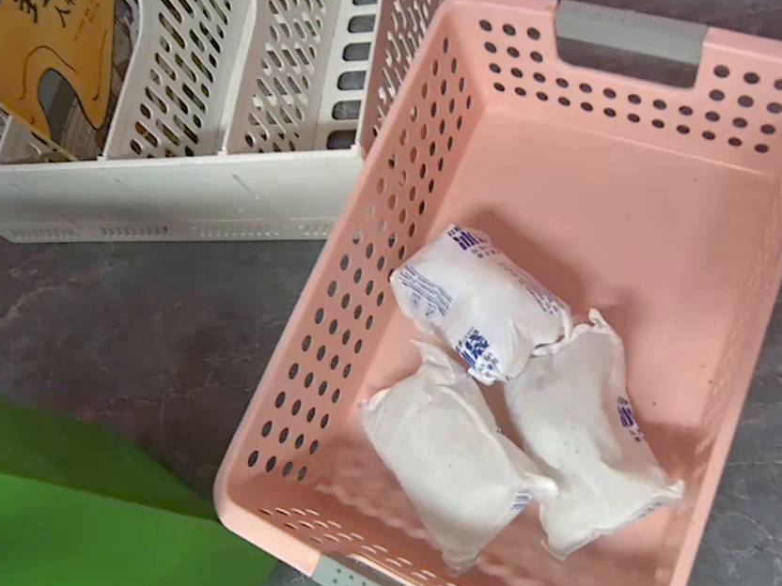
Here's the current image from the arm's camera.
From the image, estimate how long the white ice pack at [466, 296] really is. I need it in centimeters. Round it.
Approximately 8 centimetres
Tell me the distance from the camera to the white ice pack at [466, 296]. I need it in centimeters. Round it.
Approximately 34 centimetres
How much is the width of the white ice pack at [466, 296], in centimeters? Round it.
Approximately 5 centimetres
